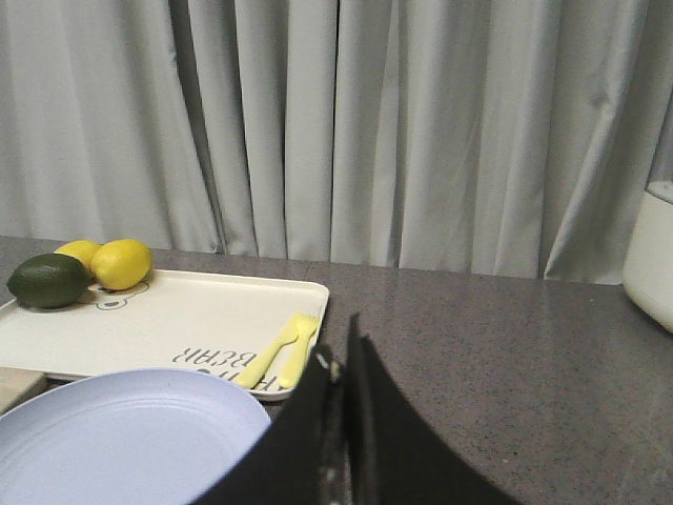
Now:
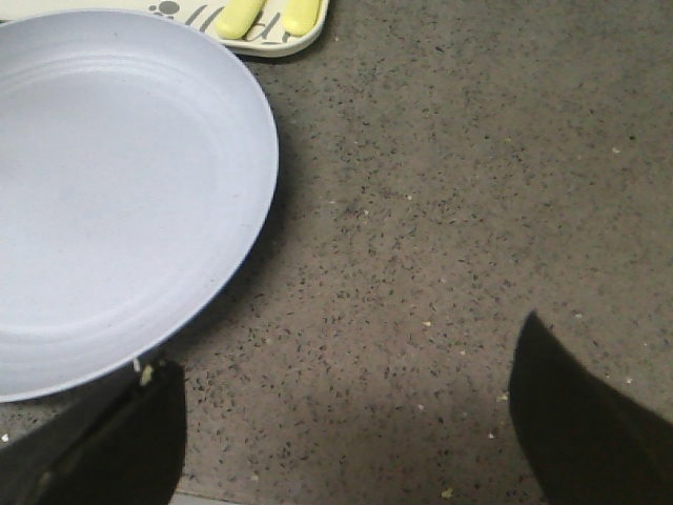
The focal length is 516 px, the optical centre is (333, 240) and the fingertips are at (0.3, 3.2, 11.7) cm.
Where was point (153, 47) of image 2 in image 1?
[193, 391]
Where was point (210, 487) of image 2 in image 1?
out of view
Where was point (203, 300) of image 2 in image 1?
out of view
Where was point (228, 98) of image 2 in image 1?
[241, 421]
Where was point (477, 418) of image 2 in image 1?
out of view
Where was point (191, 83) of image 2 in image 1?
[217, 413]
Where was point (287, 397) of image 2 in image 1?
out of view
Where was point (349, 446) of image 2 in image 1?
out of view
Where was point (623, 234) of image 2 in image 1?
out of view
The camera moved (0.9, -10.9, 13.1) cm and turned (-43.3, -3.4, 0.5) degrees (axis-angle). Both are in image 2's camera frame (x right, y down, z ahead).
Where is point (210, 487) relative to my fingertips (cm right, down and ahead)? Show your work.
Match in image 1: out of view, so can't triangulate
Estimated depth ~ 21.4 cm
Right of the camera ~ -5.0 cm
Down from the camera ~ 10.1 cm
From the fingertips = (right, down, depth) - fingertips = (-5.0, 10.1, 21.4) - (0.3, 3.2, 11.7) = (-5.3, 6.9, 9.7) cm
Would the fingertips close on that exact spot? no
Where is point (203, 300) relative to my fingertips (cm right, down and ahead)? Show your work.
Match in image 1: out of view, so can't triangulate
Estimated depth ~ 22.2 cm
Right of the camera = (x - centre x) * depth / focal length = (203 - 333) * 22.2 / 516 = -5.6 cm
Down from the camera = (y - centre y) * depth / focal length = (300 - 240) * 22.2 / 516 = 2.6 cm
From the fingertips = (right, down, depth) - fingertips = (-5.6, 2.6, 22.2) - (0.3, 3.2, 11.7) = (-5.9, -0.6, 10.5) cm
Would the fingertips close on that exact spot? no
